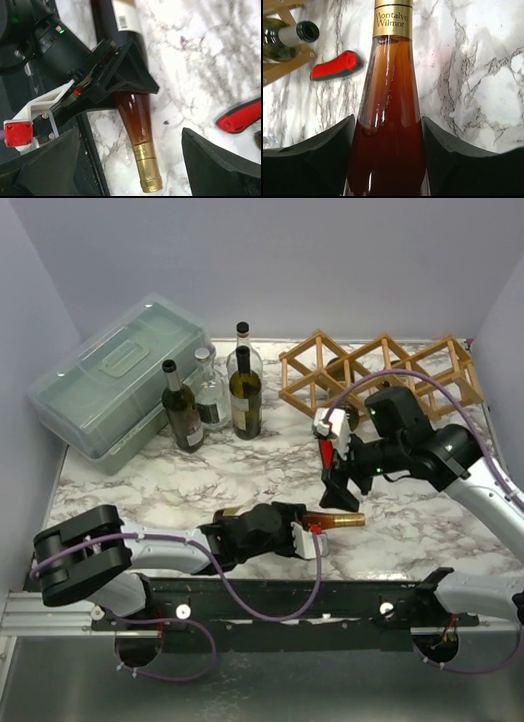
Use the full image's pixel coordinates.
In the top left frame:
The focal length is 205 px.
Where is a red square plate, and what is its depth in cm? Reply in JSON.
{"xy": [18, 134], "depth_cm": 15.7}
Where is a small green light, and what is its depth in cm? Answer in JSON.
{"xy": [63, 31], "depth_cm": 21.3}
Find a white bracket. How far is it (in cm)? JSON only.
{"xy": [48, 102], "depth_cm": 18.2}
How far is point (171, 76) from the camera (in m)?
0.370
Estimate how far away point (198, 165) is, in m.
0.107
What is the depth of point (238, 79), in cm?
35.6
